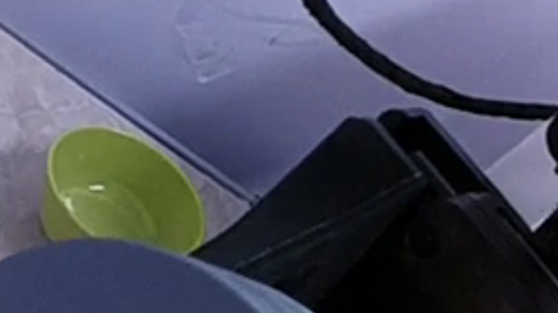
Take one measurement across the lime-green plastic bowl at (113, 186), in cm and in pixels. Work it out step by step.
Actual size ≈ 10.1 cm
Edges: (48, 181), (198, 195)
Apparent size = √((198 - 48)² + (195 - 181)²) = 151 px
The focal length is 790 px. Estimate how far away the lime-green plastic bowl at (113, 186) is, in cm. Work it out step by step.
Distance from the camera = focal length · actual size / apparent size = 790 · 10.1 / 151 = 52.8 cm
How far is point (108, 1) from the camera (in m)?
0.669
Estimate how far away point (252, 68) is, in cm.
68.7
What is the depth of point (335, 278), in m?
0.166
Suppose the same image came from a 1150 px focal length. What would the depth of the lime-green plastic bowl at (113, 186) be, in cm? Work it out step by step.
Distance from the camera = focal length · actual size / apparent size = 1150 · 10.1 / 151 = 76.9 cm
